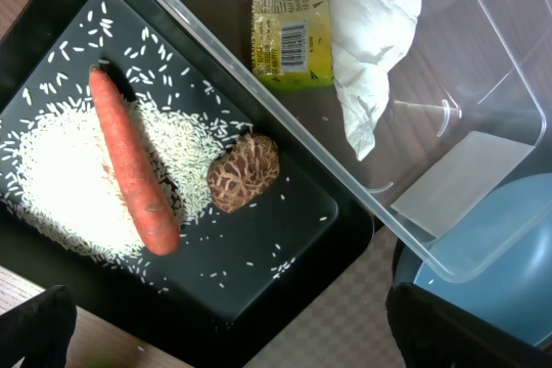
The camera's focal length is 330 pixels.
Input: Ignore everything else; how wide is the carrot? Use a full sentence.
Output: The real-world width of the carrot is close to 0.023 m.
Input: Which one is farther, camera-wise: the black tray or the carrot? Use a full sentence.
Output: As for the black tray and the carrot, the farther away is the black tray.
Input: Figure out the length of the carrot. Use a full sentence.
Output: Based on the photo, the length of the carrot is estimated at 0.132 m.
